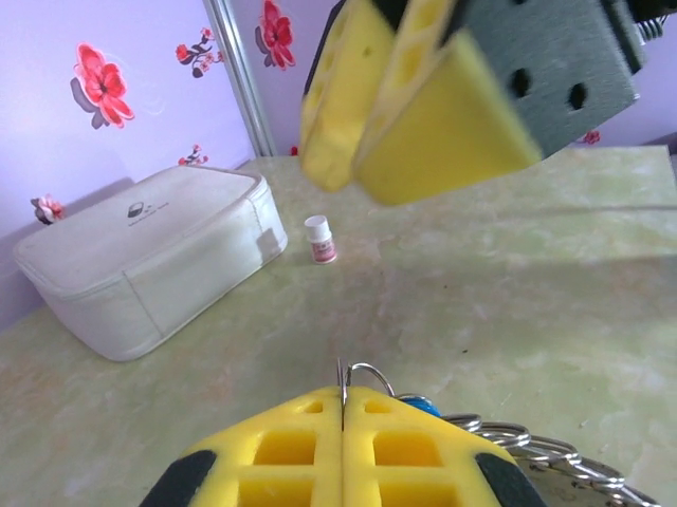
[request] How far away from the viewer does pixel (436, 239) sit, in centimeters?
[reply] Close to 47.5 centimeters.
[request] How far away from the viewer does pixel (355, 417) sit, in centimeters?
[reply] Close to 7.5 centimeters.
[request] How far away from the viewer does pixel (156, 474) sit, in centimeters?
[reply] Close to 29.8 centimeters.
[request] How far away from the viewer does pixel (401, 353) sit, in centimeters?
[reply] Close to 34.4 centimeters.
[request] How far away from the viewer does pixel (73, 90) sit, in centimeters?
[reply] Close to 58.7 centimeters.
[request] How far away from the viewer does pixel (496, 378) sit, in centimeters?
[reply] Close to 30.4 centimeters.
